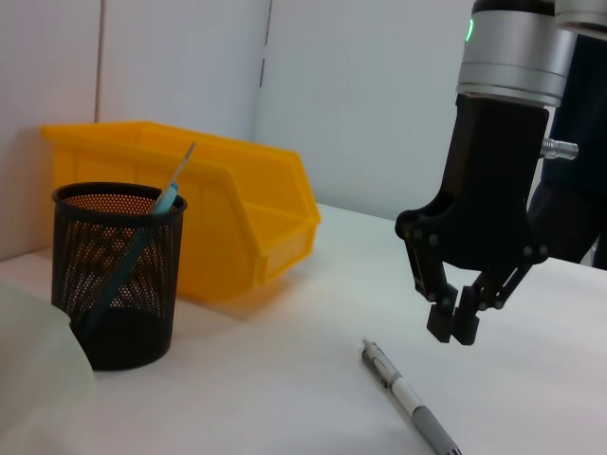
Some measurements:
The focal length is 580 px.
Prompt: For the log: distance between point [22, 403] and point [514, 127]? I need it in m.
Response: 0.278 m

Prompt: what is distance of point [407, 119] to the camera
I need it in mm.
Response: 865 mm

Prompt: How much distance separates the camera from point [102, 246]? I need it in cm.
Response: 34.5 cm

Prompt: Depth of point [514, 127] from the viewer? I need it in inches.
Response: 11.5 in

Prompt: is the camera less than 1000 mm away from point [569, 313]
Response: yes

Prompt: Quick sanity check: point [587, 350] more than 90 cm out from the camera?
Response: no

